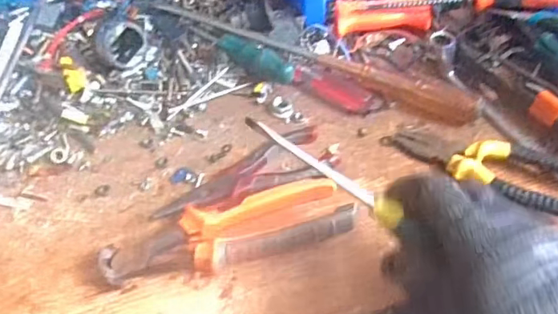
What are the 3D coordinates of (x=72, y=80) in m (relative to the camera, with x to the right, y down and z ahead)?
(-0.201, -0.075, 0.523)

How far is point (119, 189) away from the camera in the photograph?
0.461m

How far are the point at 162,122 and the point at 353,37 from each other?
22.2 cm

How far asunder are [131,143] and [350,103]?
20.9 centimetres

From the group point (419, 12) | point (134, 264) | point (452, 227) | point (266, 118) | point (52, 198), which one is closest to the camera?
point (452, 227)

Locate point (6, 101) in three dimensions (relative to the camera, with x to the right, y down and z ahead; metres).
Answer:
(-0.262, -0.053, 0.514)

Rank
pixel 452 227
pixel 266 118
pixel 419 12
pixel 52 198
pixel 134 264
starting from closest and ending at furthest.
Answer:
pixel 452 227, pixel 134 264, pixel 52 198, pixel 266 118, pixel 419 12

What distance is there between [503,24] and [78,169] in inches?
17.30

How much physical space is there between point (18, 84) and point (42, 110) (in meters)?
0.045

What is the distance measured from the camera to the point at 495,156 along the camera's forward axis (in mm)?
460

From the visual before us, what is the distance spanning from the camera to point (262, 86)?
52.0 centimetres

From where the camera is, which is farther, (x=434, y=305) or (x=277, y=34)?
(x=277, y=34)

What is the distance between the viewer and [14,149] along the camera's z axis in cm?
48.8

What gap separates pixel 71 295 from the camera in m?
0.407

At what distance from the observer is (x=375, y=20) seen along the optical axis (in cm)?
55.8

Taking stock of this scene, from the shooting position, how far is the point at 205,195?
44.8cm

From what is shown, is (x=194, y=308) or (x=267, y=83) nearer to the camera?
(x=194, y=308)

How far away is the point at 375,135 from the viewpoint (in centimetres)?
49.2

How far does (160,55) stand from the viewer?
551mm

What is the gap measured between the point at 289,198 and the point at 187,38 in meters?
0.225

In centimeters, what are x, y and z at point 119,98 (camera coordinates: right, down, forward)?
(-15.5, -5.7, 52.0)

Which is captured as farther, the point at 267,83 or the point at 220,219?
the point at 267,83

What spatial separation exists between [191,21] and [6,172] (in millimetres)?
240
